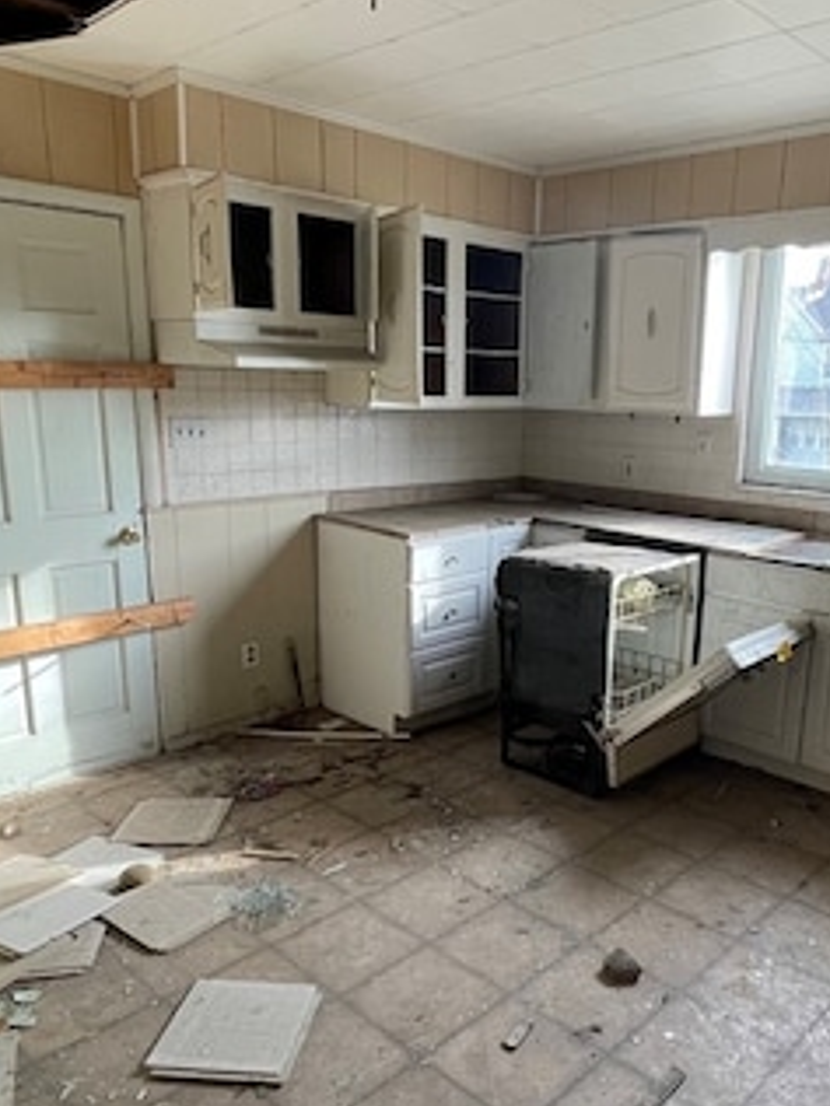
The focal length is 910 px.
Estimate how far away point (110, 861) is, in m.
2.945
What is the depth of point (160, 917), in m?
2.643
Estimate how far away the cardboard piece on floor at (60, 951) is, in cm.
245.1
